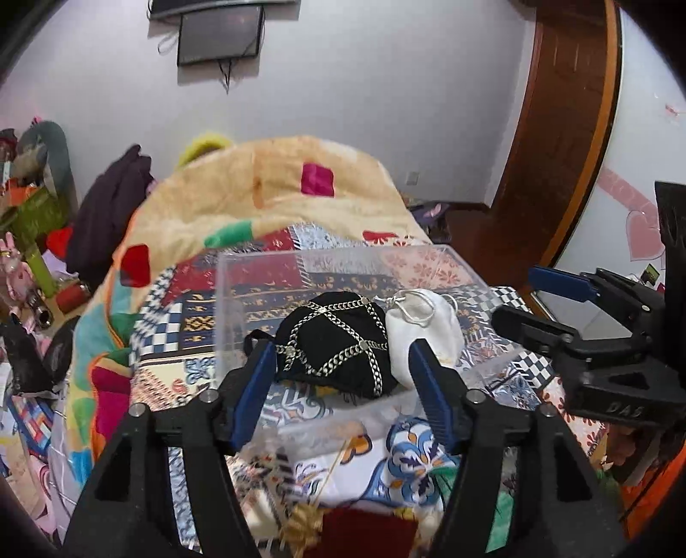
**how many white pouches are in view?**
Just one

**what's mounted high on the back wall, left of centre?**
It's a dark flat rectangular panel, like a screen, with cables hanging below it.

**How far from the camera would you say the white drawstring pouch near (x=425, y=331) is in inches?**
9.0 in.

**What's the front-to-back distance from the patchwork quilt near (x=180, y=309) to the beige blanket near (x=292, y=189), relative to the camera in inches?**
13.0 in.

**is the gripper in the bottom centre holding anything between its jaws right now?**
No, nothing gripped

